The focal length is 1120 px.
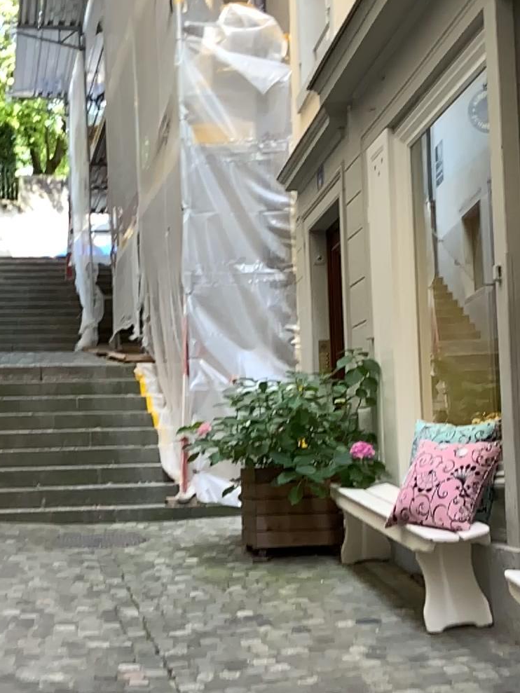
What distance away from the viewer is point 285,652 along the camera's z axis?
14.9 feet

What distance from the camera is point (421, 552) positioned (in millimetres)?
4795

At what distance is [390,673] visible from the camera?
13.8ft

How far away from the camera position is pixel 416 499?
479 centimetres

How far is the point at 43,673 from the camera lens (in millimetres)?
4287
